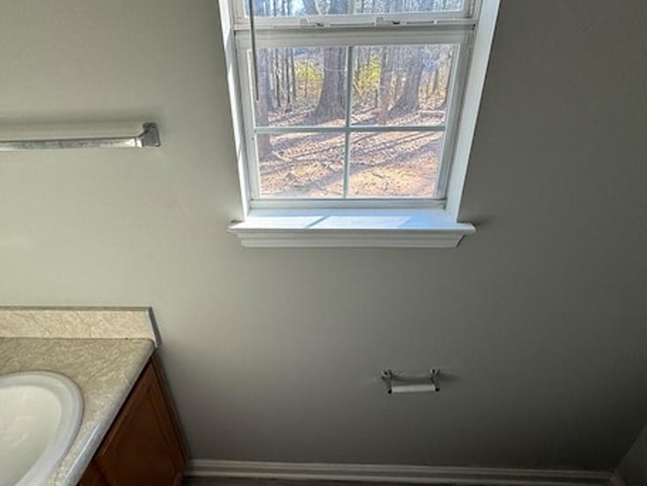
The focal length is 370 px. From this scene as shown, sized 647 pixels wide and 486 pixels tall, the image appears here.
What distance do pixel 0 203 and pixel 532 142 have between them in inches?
55.2

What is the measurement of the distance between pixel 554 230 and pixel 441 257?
0.30m

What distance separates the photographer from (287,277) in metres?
1.11

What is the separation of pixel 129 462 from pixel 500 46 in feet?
4.84

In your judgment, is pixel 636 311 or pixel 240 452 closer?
pixel 636 311

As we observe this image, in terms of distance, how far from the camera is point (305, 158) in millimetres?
1088

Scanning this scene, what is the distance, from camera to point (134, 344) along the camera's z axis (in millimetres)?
1169

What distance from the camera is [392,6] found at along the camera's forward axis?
0.93 metres

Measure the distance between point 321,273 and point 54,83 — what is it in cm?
82

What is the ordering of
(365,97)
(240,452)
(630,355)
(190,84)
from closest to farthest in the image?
1. (190,84)
2. (365,97)
3. (630,355)
4. (240,452)

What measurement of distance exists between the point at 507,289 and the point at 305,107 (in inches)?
31.3

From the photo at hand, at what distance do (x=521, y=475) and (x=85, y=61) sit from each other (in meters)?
2.12

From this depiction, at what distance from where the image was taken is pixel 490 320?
120 centimetres

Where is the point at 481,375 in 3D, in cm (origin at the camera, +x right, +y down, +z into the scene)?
(55, 47, 132)

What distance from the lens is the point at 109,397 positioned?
3.22 feet

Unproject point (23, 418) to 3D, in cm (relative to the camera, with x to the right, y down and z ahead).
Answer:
(-86, 50, 99)

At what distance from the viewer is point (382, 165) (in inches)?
43.6

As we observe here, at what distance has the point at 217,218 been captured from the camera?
102 centimetres

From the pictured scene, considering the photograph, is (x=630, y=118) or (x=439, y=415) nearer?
(x=630, y=118)

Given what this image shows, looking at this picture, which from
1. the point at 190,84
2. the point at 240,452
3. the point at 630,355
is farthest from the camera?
the point at 240,452

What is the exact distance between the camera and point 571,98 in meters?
0.88

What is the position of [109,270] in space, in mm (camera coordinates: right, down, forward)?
(-654, 85, 1091)
